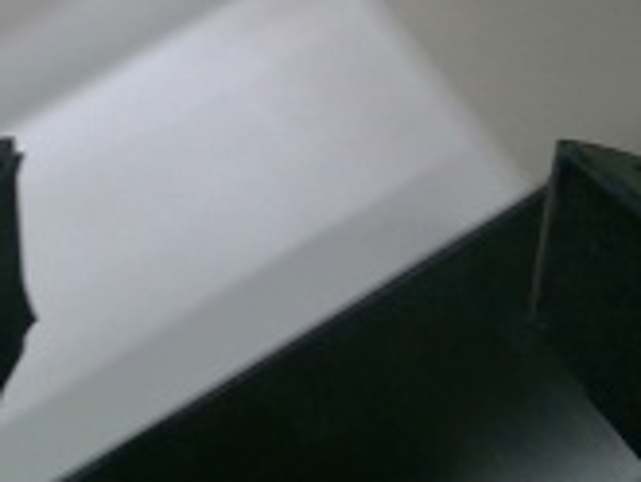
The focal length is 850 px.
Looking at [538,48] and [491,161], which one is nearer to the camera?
[538,48]

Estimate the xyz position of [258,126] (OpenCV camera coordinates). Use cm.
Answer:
(-1.6, -2.9, 20.9)

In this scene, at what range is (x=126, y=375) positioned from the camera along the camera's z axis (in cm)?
19.1

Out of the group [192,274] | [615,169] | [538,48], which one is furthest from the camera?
[192,274]

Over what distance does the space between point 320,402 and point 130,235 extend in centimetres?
7.9

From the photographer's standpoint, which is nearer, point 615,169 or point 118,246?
point 615,169

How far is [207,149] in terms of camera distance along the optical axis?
0.21 meters

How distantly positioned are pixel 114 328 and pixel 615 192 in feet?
0.43

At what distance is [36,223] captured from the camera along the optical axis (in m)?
0.20

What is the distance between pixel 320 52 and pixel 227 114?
0.096 feet

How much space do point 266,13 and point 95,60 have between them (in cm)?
4.6

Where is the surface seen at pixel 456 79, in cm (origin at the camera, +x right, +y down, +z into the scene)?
(3.3, -4.0, 21.0)

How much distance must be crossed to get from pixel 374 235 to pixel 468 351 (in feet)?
0.21

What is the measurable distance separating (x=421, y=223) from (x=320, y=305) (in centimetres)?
3.1

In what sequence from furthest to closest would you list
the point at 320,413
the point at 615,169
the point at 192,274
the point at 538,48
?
the point at 192,274 > the point at 538,48 > the point at 320,413 > the point at 615,169

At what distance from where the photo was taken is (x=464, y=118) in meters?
0.21

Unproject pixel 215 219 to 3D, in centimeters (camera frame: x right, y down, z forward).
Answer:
(-2.6, -0.5, 20.2)

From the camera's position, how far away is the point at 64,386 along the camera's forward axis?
7.46 inches

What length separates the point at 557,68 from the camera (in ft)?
0.57

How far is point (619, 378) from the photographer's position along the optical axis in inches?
3.70

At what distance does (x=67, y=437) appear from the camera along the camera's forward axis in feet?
0.61

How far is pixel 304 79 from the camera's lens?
0.698 ft

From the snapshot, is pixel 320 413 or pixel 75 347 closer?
pixel 320 413
